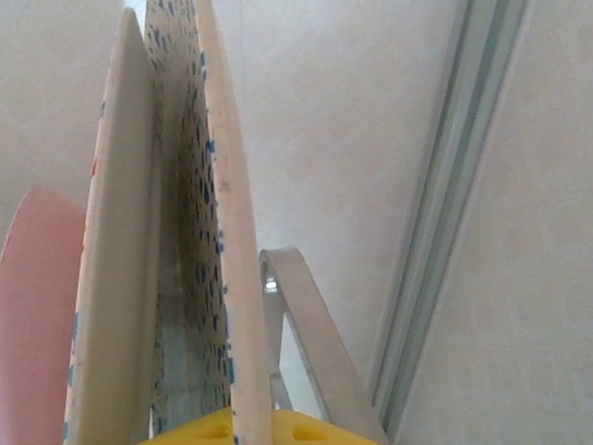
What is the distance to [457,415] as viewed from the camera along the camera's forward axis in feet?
1.574

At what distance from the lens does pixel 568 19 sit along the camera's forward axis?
318mm

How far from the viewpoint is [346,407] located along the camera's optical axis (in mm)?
208

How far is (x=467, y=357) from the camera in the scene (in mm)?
455

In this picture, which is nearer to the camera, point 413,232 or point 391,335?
point 413,232

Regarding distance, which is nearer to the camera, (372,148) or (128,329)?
(128,329)

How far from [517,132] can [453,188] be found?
0.069 meters

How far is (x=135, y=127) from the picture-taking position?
106mm

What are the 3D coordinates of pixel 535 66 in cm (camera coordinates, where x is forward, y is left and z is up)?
(34.6, -15.8, 10.4)

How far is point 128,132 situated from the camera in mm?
101

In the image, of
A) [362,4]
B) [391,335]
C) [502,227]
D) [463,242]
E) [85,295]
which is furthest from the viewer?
[391,335]

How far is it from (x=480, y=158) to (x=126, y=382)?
0.371 meters

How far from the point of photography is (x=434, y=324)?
1.649 feet

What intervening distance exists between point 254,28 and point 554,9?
18.8 centimetres

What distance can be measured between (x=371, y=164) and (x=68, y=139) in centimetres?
23.6

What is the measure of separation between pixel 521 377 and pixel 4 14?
1.415 feet

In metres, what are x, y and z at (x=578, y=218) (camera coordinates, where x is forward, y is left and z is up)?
(0.327, -0.177, 0.002)

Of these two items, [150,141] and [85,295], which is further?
[150,141]

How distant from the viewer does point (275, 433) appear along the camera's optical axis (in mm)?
77

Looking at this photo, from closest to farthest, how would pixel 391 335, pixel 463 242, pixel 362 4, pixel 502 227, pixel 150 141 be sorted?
pixel 150 141 → pixel 362 4 → pixel 502 227 → pixel 463 242 → pixel 391 335

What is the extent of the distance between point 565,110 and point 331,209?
0.607 ft

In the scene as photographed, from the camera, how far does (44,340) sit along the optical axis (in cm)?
12.8

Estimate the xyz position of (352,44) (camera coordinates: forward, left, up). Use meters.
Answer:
(0.357, -0.039, 0.125)
